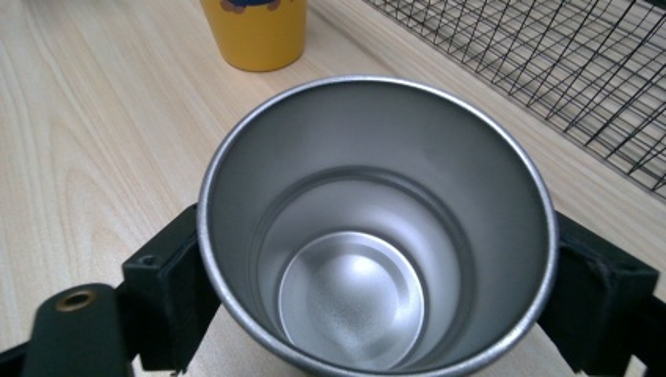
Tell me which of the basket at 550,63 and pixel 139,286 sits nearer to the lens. pixel 139,286
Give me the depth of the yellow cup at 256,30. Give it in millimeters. 198
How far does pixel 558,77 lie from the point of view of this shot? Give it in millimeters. 232
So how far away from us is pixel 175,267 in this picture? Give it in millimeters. 64
